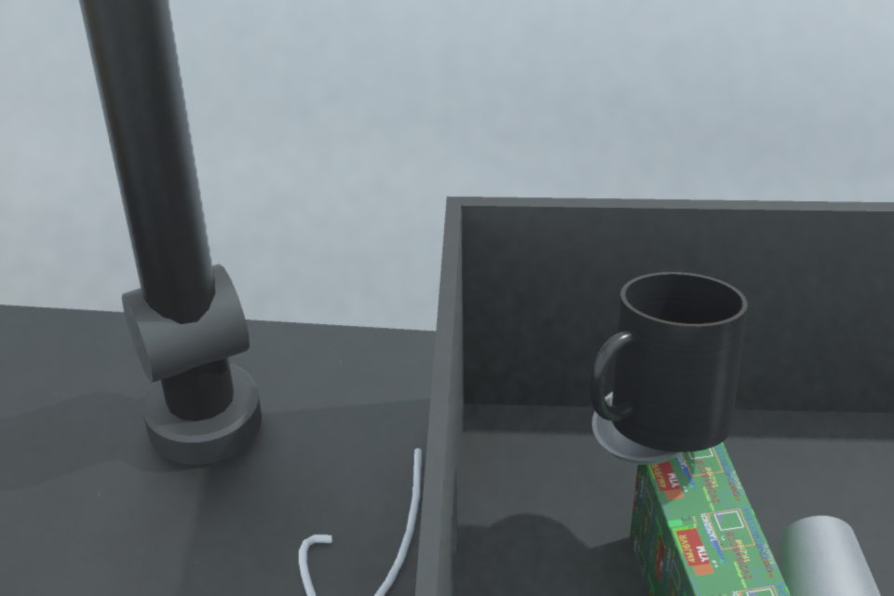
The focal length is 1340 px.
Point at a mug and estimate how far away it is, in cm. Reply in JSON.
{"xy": [673, 361], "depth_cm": 89.4}
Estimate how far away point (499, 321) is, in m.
1.108
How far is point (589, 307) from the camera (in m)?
1.093
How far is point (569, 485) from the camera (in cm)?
109.9
